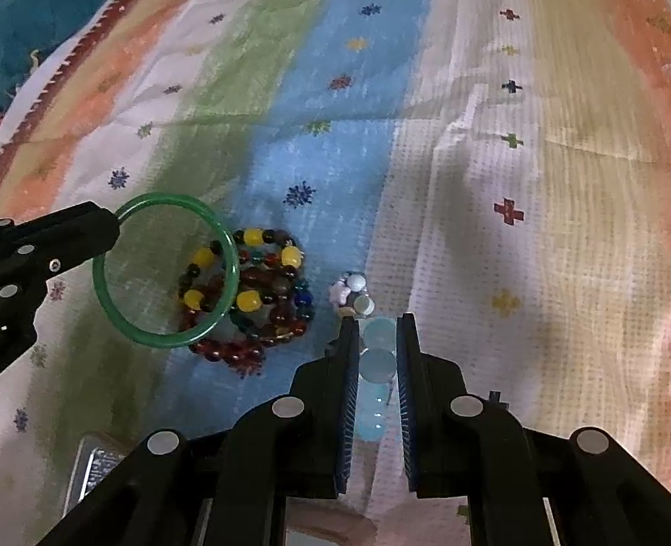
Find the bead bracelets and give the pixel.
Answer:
(252,297)

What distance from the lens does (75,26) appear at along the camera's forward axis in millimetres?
531

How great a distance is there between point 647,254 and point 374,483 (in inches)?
8.25

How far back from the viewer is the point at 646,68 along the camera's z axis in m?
0.25

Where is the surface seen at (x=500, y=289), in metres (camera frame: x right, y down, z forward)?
(0.091, 0.010, 0.212)

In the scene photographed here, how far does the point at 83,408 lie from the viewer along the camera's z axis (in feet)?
0.78

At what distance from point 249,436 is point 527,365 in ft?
0.55

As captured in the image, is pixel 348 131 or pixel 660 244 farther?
pixel 348 131

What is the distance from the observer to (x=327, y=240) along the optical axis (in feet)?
0.84

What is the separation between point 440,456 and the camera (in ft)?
0.23

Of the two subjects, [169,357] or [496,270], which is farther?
[169,357]

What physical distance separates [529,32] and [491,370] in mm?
300

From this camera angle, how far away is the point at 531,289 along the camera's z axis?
20.7cm

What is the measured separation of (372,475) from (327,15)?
1.343 ft

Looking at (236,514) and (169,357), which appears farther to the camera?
(169,357)

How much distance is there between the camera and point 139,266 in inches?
11.11

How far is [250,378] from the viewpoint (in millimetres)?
232

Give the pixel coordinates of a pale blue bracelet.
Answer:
(378,363)

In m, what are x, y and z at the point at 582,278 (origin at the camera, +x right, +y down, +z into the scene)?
(0.142, 0.006, 0.203)

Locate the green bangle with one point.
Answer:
(153,336)
